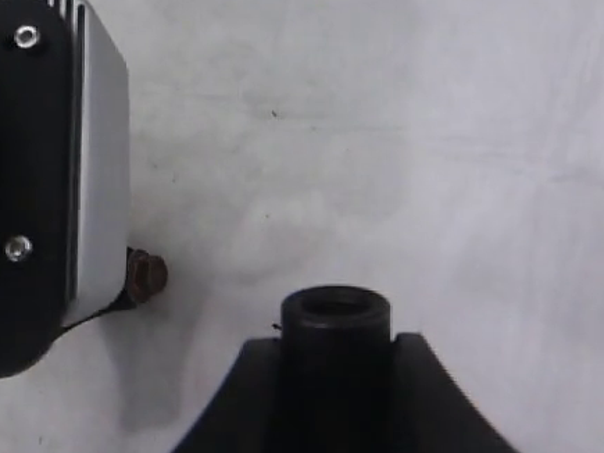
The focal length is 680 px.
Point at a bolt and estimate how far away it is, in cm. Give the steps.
Position in the image: (146, 268)
Edges: (145, 302), (148, 254)
Size in the image = √((148 − 145)² + (302 − 254)²) = 48 px
Real size ≈ 1.8 cm
Distance from the camera = focal length × real size ÷ size in the image = 680 × 1.8 ÷ 48 = 25.5 cm
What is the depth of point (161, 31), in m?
0.290
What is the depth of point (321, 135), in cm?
27.1
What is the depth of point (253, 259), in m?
0.267
